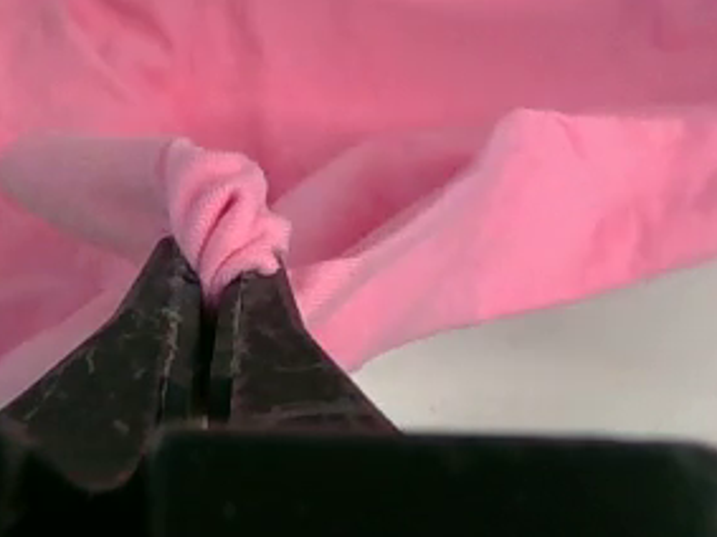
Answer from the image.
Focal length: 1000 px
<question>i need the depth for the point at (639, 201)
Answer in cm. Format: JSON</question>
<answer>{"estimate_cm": 44.0}</answer>
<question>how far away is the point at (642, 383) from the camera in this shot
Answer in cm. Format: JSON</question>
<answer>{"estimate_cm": 55.3}</answer>
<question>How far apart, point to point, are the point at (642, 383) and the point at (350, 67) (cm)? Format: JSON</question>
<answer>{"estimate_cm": 23.5}</answer>
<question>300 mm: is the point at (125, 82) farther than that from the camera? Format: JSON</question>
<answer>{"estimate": true}</answer>
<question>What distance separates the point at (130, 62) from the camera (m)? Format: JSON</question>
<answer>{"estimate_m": 0.427}</answer>
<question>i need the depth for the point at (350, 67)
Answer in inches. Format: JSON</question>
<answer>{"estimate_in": 18.3}</answer>
